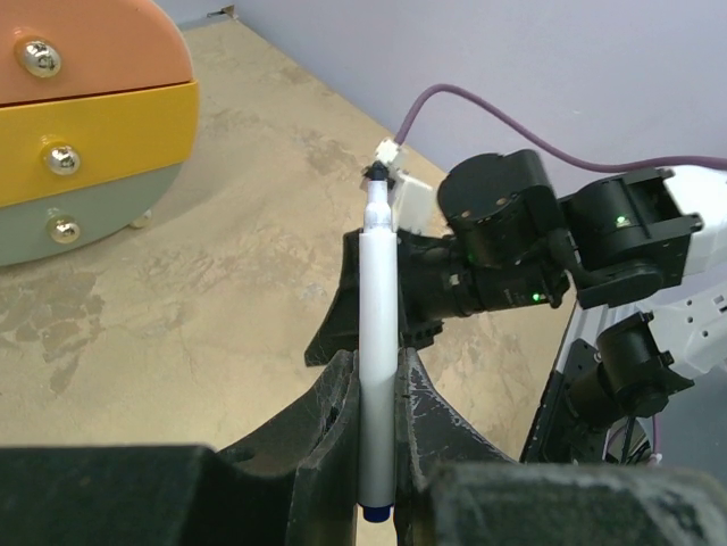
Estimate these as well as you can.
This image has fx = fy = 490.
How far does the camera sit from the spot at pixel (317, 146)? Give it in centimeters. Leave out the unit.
69.3
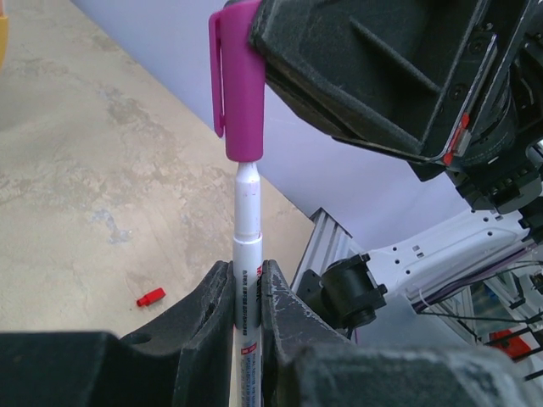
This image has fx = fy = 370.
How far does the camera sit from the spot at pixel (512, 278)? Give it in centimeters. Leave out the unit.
122.4
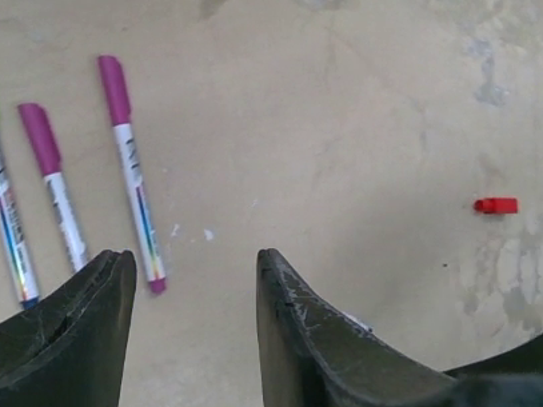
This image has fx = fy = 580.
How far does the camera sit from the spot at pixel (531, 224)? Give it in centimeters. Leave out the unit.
48.7
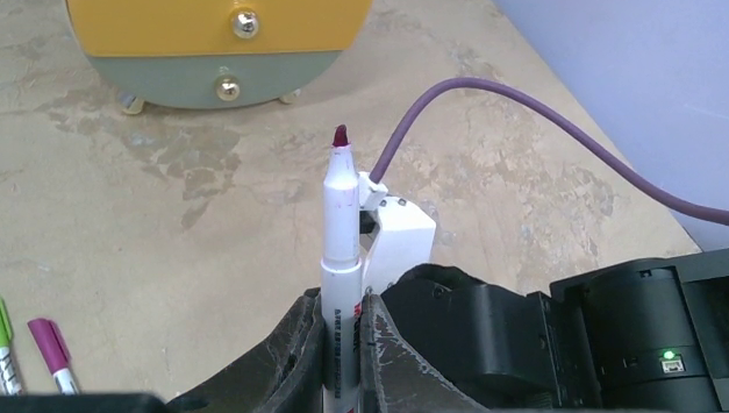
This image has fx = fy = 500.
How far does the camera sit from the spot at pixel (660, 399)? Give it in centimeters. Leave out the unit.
18.9
